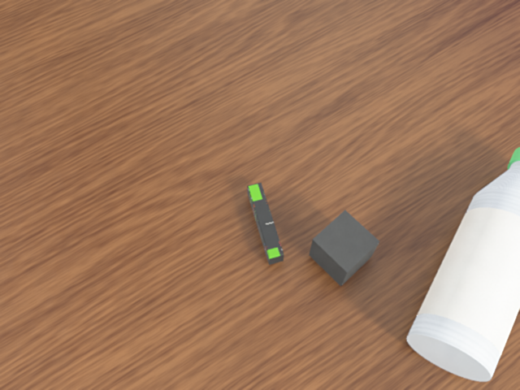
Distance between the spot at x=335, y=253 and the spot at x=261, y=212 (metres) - 0.066 metres
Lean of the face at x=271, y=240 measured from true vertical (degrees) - 90 deg
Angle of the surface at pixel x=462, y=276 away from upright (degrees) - 55 deg
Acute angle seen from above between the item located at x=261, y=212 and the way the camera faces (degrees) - 16 deg
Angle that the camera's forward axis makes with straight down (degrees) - 26 deg
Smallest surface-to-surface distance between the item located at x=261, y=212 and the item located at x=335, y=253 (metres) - 0.020 metres
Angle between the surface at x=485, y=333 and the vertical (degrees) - 71 deg
